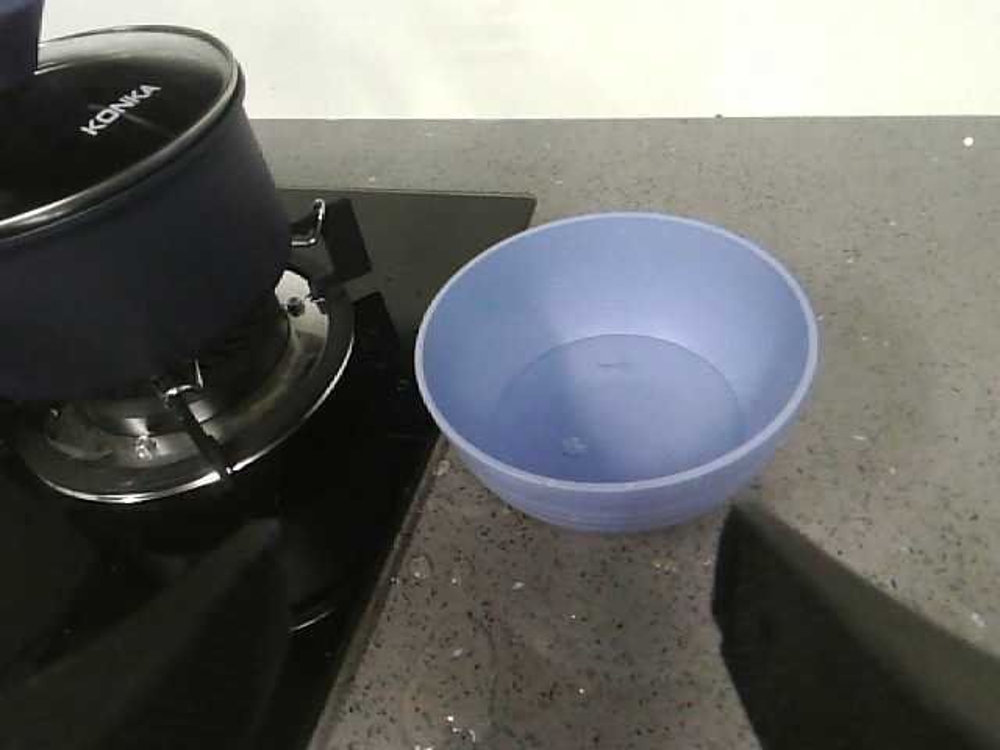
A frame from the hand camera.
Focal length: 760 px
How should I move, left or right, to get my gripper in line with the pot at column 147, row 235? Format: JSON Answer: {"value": "left"}
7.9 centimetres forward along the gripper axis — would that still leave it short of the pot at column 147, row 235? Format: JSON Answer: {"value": true}
